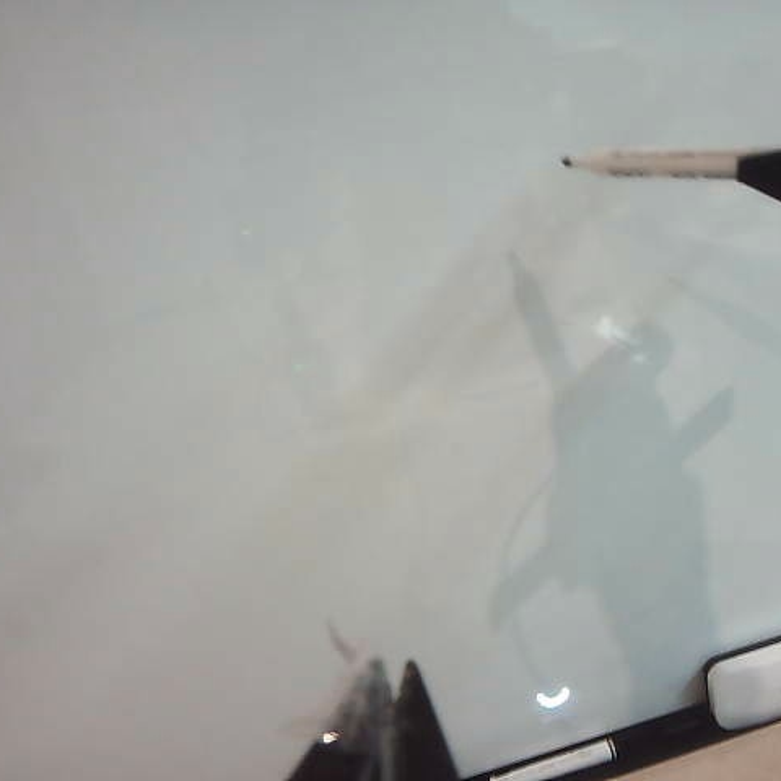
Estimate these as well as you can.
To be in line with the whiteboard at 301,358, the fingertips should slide 10.0 centimeters left.
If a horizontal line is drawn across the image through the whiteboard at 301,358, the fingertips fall below it.
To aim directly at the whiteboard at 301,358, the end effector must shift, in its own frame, down.
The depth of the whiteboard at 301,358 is 48.7 centimeters.
